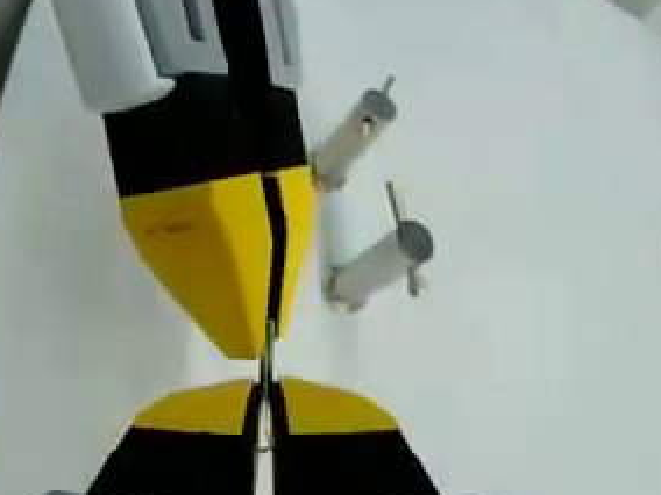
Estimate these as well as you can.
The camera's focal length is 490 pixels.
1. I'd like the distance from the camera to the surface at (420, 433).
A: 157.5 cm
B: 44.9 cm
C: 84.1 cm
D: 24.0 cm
D: 24.0 cm
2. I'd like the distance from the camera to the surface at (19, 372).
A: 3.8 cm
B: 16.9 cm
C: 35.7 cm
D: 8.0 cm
B: 16.9 cm
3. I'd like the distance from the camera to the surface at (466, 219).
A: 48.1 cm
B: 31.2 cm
B: 31.2 cm
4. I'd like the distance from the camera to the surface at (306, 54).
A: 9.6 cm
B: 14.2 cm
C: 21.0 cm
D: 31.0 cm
D: 31.0 cm
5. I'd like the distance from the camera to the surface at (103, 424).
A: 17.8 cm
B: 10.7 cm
A: 17.8 cm
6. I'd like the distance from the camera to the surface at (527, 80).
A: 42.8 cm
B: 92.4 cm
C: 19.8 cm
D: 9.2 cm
A: 42.8 cm
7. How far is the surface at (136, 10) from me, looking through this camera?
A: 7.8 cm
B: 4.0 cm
A: 7.8 cm
